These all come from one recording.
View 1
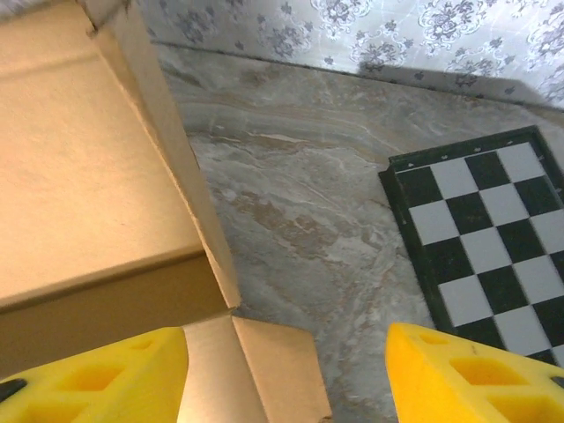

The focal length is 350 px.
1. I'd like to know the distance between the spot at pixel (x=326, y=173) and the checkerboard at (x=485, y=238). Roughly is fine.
The segment joining the spot at pixel (x=326, y=173) and the checkerboard at (x=485, y=238) has a length of 178mm.
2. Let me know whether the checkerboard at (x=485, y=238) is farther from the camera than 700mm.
No.
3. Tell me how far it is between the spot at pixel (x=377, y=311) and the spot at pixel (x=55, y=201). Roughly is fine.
Straight-line distance, the spot at pixel (x=377, y=311) to the spot at pixel (x=55, y=201): 299mm.
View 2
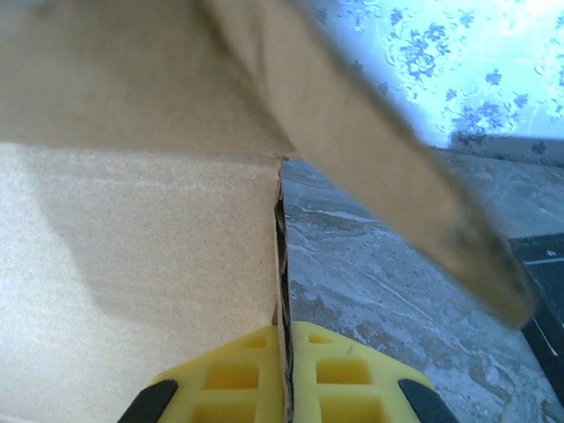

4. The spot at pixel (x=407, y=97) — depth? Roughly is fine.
Along the camera's viewing axis, the spot at pixel (x=407, y=97) is 329mm out.
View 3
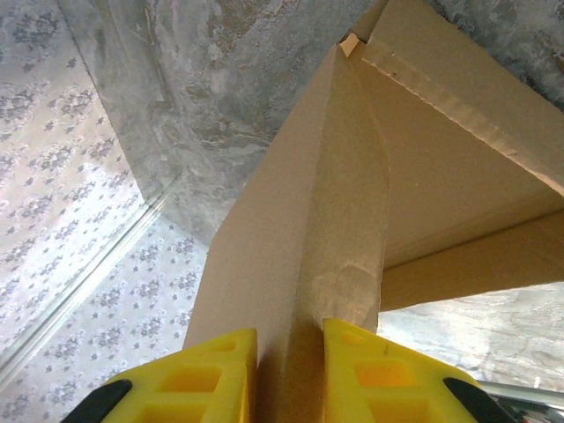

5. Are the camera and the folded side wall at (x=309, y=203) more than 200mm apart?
No.
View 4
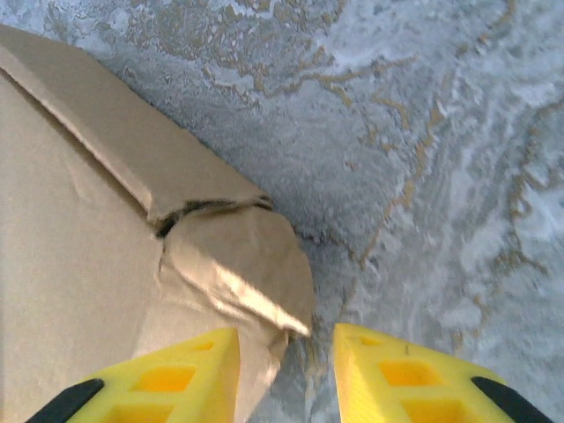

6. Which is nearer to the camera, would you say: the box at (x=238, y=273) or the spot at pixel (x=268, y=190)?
The nearer to the camera, of the box at (x=238, y=273) and the spot at pixel (x=268, y=190), is the box at (x=238, y=273).
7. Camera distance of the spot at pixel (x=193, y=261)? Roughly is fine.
The spot at pixel (x=193, y=261) has a depth from the camera of 103mm.
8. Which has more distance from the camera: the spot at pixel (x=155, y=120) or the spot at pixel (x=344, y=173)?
Between the spot at pixel (x=344, y=173) and the spot at pixel (x=155, y=120), the greater distance from the camera belongs to the spot at pixel (x=155, y=120).
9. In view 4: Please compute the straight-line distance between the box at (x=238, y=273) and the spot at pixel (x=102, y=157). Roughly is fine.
The segment joining the box at (x=238, y=273) and the spot at pixel (x=102, y=157) has a length of 62mm.
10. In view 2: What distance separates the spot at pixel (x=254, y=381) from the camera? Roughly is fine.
The spot at pixel (x=254, y=381) sits 72mm from the camera.
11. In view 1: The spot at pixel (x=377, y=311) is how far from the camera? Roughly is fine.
The image puts the spot at pixel (x=377, y=311) at a depth of 355mm.
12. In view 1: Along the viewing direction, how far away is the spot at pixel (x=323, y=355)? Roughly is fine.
The camera sees the spot at pixel (x=323, y=355) at a depth of 340mm.
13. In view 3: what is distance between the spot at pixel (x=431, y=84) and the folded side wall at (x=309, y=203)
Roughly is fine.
The 3D distance between the spot at pixel (x=431, y=84) and the folded side wall at (x=309, y=203) comes to 64mm.
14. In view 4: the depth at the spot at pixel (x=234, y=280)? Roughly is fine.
The spot at pixel (x=234, y=280) sits 100mm from the camera.
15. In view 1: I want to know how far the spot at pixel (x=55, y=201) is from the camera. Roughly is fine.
The range from the camera to the spot at pixel (x=55, y=201) is 191mm.
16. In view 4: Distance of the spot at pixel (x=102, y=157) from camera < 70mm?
No.
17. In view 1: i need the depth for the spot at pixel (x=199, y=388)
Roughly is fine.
In camera coordinates, the spot at pixel (x=199, y=388) has a depth of 236mm.
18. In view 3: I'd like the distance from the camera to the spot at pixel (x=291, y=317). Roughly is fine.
The scene depth at the spot at pixel (x=291, y=317) is 85mm.
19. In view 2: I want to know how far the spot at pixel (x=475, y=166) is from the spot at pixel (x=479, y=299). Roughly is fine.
As the crow flies, the spot at pixel (x=475, y=166) to the spot at pixel (x=479, y=299) is 146mm.
